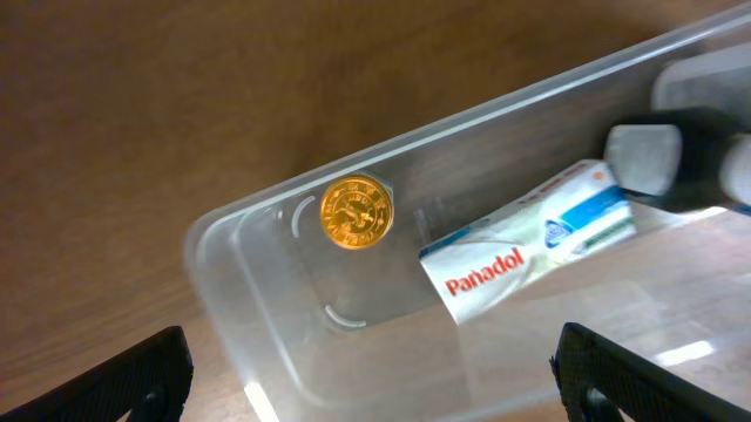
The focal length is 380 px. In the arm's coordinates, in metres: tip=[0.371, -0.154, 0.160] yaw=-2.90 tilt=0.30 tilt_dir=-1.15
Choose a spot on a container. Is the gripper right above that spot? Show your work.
Container: at (350, 351)
Spot straight below the gripper: (387, 239)
Gap right in the image ≈ -0.028 m
Gap up in the image ≈ -0.099 m
Image right, in the arm's axes = (cos(yaw), sin(yaw)) = (cos(-2.90), sin(-2.90)) = (-0.971, -0.239)
Image up, in the arm's axes = (-sin(yaw), cos(yaw)) = (0.239, -0.971)
Move = gap right × image right + gap up × image up = -0.028 × (-0.971, -0.239) + (-0.099) × (0.239, -0.971) = (0.004, 0.103) m
New position = tip + move = (0.371, -0.154) + (0.004, 0.103) = (0.375, -0.051) m
Length of the move = √(0.004² + 0.103²) = 0.103 m
Lined up (within 0.02 m)? 0.103 ≥ 0.02, so no
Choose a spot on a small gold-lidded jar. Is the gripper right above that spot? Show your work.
Small gold-lidded jar: at (356, 201)
Spot straight below the gripper: (387, 239)
Gap right in the image ≈ -0.017 m
Gap up in the image ≈ 0.022 m
Image right, in the arm's axes = (cos(yaw), sin(yaw)) = (cos(-2.90), sin(-2.90)) = (-0.971, -0.239)
Image up, in the arm's axes = (-sin(yaw), cos(yaw)) = (0.239, -0.971)
Move = gap right × image right + gap up × image up = -0.017 × (-0.971, -0.239) + 0.022 × (0.239, -0.971) = (0.022, -0.017) m
New position = tip + move = (0.371, -0.154) + (0.022, -0.017) = (0.393, -0.171) m
Length of the move = √(0.022² + (-0.017)²) = 0.028 m
Lined up (within 0.02 m)? 0.028 ≥ 0.02, so no
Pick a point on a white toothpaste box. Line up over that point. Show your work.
White toothpaste box: at (569, 218)
Spot straight below the gripper: (387, 239)
Gap right in the image ≈ 0.105 m
Gap up in the image ≈ 0.010 m
Image right, in the arm's axes = (cos(yaw), sin(yaw)) = (cos(-2.90), sin(-2.90)) = (-0.971, -0.239)
Image up, in the arm's axes = (-sin(yaw), cos(yaw)) = (0.239, -0.971)
Move = gap right × image right + gap up × image up = 0.105 × (-0.971, -0.239) + 0.010 × (0.239, -0.971) = (-0.100, -0.035) m
New position = tip + move = (0.371, -0.154) + (-0.100, -0.035) = (0.271, -0.189) m
Length of the move = √((-0.100)² + (-0.035)²) = 0.106 m
Lined up before moving (within 0.02 m)? 0.106 ≥ 0.02, so no
